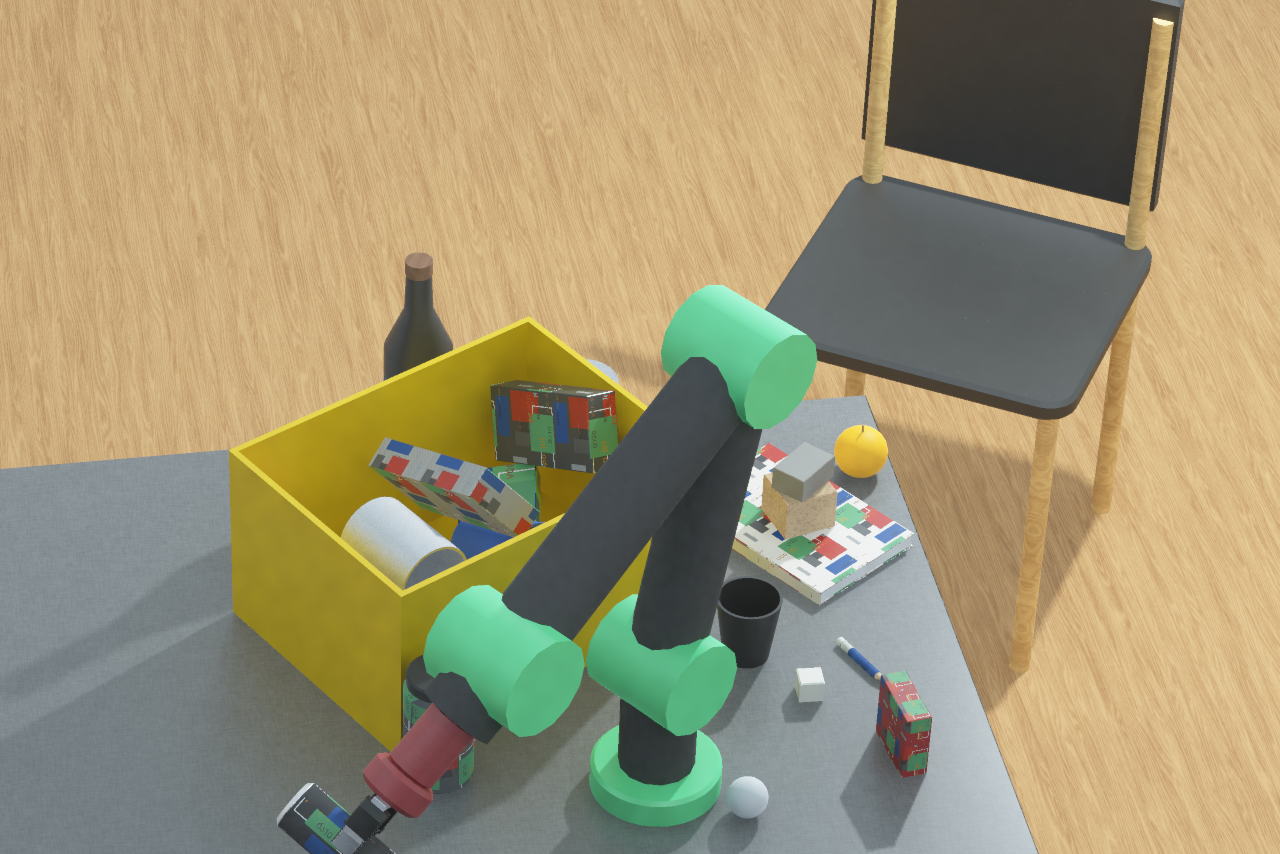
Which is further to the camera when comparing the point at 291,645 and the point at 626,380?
the point at 626,380

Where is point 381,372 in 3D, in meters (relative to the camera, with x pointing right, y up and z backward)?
(-0.381, 0.080, -6.402)

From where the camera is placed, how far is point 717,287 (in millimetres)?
4238

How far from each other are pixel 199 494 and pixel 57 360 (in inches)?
63.41

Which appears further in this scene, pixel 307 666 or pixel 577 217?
pixel 577 217

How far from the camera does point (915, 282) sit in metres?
5.838

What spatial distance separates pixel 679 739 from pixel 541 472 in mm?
537

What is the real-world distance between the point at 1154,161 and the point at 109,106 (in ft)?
6.224

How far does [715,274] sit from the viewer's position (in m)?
6.630

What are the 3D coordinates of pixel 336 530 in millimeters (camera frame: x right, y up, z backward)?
(-329, -112, -4712)

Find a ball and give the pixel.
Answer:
(747,797)

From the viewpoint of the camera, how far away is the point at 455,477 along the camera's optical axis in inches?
177.39

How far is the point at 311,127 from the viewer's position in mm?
6910

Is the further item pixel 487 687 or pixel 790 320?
pixel 790 320

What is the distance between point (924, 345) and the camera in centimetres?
572.6

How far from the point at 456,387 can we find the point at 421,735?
28.15 inches

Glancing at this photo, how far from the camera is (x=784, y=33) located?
7.183 m

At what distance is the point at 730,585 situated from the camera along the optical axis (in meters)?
4.630
